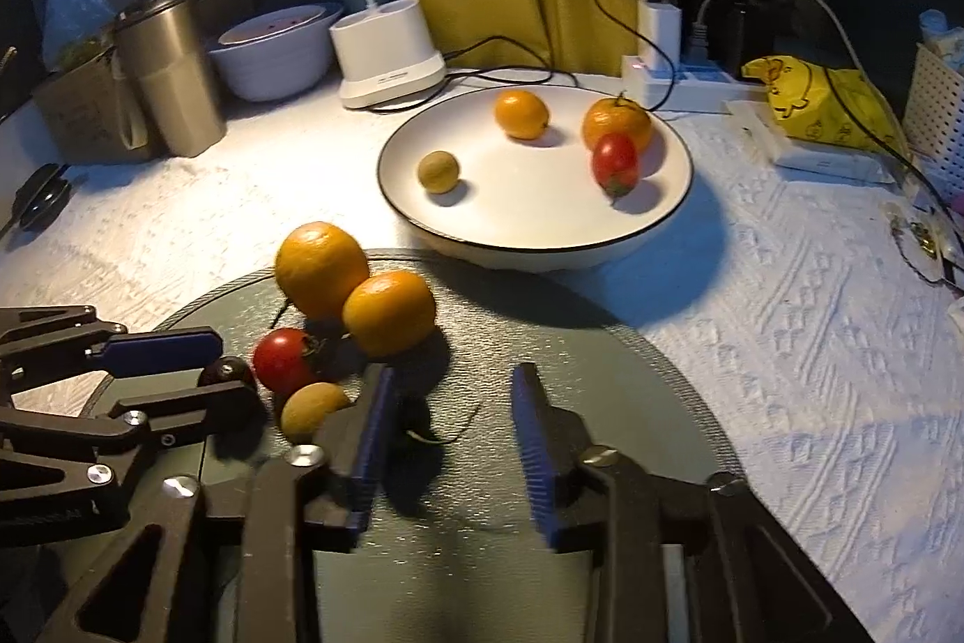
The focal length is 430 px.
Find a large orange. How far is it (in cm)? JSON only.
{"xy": [319, 263], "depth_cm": 16.5}
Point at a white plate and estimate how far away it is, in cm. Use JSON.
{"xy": [528, 207], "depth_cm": 22.9}
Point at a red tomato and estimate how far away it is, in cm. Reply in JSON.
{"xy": [614, 160], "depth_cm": 20.8}
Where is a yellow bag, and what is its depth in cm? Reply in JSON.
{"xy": [804, 103], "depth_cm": 20.8}
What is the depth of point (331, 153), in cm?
31.3
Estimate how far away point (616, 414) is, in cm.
14.2
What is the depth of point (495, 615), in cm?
9.8
